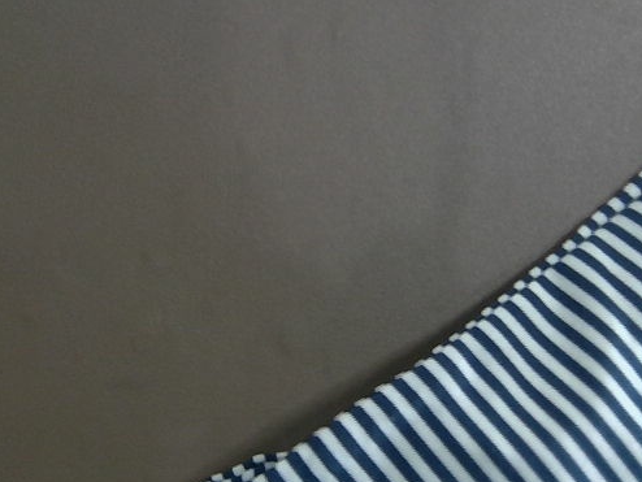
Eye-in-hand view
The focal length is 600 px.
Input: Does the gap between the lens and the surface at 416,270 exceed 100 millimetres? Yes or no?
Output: Yes
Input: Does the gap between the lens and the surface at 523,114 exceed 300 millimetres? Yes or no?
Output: No
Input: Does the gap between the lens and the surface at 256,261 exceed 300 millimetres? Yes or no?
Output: No
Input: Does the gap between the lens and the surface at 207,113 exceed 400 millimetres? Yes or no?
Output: No
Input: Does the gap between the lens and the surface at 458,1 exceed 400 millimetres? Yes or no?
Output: No
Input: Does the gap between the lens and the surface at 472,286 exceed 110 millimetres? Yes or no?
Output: Yes
